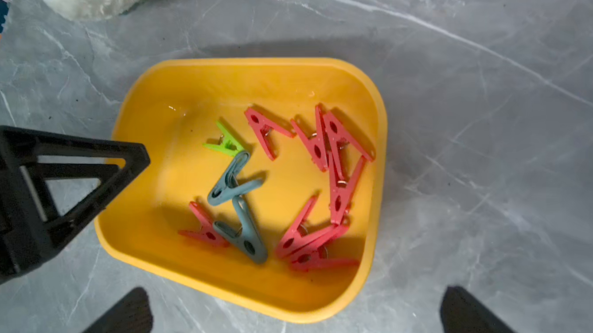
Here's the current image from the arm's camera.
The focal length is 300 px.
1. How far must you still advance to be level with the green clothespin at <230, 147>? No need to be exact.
Around 0.20 meters forward.
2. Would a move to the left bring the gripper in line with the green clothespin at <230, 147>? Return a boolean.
True
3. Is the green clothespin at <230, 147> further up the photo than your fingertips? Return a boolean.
True.
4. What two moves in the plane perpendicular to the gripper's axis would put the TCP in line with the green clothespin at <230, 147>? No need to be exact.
The gripper should go 0.06 meters left and 0.06 meters down.
